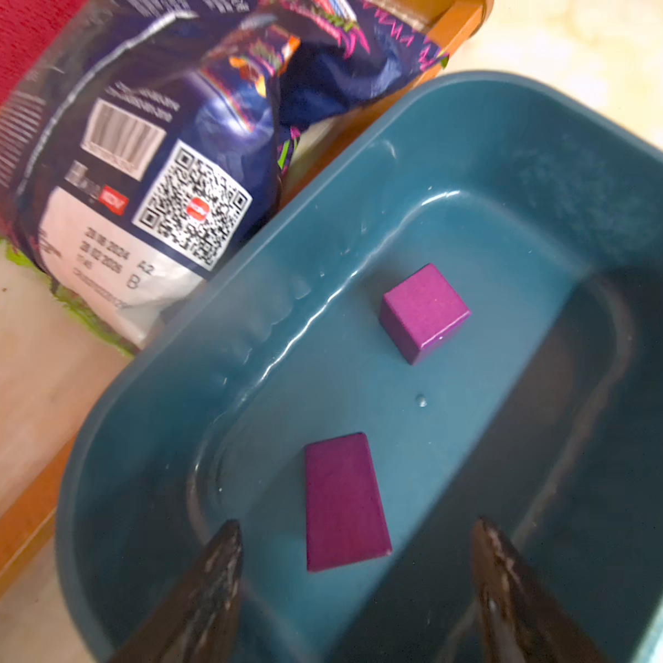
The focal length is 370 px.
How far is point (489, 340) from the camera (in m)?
0.19
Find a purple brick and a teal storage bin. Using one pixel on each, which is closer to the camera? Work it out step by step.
Purple brick: pixel (343, 500), depth ~ 14.2 cm
Teal storage bin: pixel (597, 392), depth ~ 18.0 cm
Comparison: 14.2 < 18.0
Answer: purple brick
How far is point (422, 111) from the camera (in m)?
0.16
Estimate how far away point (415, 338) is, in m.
0.16
